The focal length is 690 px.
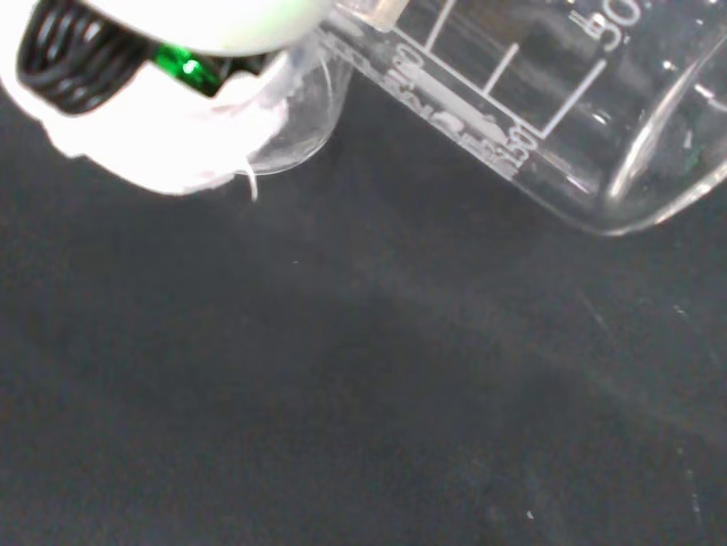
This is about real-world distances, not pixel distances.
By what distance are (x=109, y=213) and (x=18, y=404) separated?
2.60 inches

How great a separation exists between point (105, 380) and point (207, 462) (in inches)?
1.62

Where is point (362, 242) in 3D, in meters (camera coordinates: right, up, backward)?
(-0.001, 0.011, -0.247)

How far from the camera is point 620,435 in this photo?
9.76 inches

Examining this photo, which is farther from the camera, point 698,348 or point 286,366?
point 698,348

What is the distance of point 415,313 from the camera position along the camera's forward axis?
0.244 metres

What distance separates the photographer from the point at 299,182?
247mm

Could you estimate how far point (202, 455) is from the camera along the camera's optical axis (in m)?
0.219

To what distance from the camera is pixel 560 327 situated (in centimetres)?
25.3

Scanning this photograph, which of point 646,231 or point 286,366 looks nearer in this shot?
point 286,366

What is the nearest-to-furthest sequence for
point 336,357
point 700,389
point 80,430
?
point 80,430 < point 336,357 < point 700,389

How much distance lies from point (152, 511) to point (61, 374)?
0.051 m

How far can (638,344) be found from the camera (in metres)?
0.258

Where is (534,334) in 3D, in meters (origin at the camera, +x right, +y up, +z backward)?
(0.060, -0.022, -0.251)

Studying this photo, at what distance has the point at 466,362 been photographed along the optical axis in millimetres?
243

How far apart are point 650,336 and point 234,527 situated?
162 mm

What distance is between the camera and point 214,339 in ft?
0.750

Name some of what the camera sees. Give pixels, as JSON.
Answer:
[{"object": "held beaker", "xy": [534, 101]}]
